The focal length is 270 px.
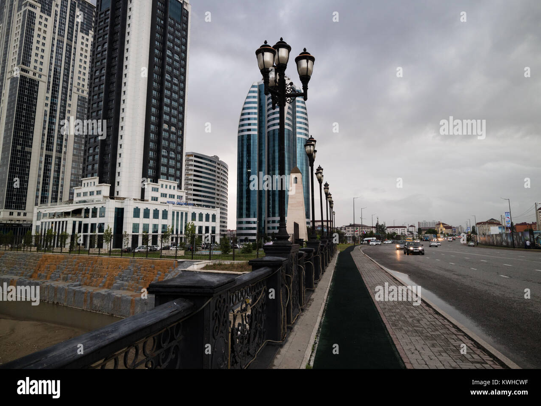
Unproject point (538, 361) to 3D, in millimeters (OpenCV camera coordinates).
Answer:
(4266, 2522, 4207)

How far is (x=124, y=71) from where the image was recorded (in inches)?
2759

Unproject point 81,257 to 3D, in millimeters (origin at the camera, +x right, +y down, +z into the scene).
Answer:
(-18849, 5510, 26805)

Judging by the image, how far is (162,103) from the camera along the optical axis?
75.6 meters

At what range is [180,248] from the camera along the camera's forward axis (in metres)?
29.1

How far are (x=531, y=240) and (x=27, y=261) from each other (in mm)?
64601

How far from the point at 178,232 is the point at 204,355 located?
68.5 meters

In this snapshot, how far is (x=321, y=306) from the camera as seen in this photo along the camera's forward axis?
752 centimetres

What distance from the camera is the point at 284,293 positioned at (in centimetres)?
513

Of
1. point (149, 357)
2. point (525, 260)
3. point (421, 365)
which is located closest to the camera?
point (149, 357)

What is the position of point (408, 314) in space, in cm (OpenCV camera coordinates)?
(360, 290, 692)

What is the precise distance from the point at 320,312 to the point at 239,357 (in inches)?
160

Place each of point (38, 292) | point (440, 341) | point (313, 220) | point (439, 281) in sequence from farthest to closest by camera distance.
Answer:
point (38, 292) > point (313, 220) > point (439, 281) > point (440, 341)

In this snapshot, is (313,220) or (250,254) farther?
(250,254)

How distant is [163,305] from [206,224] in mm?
75416

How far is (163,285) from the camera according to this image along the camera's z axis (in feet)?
7.29

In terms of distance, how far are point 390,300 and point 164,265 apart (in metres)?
18.8

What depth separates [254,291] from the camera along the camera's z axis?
388 cm

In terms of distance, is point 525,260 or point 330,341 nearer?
point 330,341

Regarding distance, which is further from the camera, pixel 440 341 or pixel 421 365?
pixel 440 341

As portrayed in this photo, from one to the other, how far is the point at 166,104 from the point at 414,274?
79893mm

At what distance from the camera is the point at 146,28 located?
240ft
